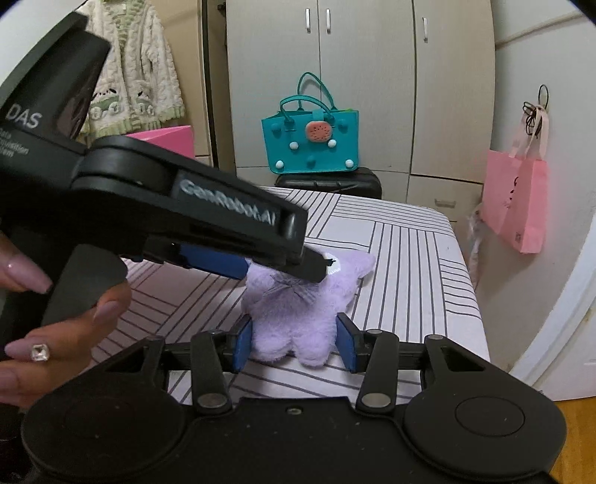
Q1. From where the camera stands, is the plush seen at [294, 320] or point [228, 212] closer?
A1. point [228, 212]

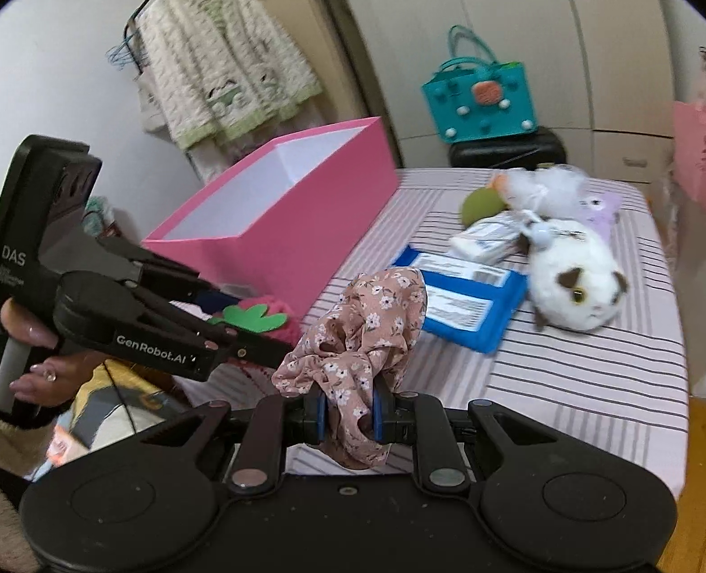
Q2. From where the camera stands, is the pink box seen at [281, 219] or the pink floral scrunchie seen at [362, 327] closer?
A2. the pink floral scrunchie

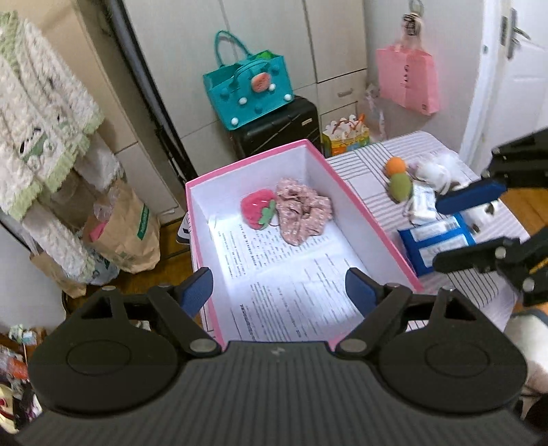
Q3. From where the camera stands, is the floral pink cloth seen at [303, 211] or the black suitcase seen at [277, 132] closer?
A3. the floral pink cloth

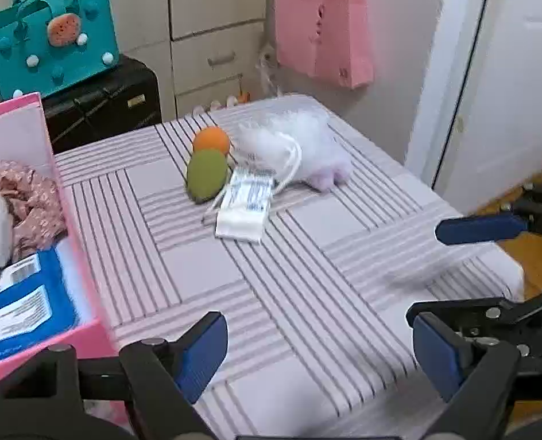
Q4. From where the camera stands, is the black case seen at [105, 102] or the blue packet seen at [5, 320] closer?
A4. the blue packet

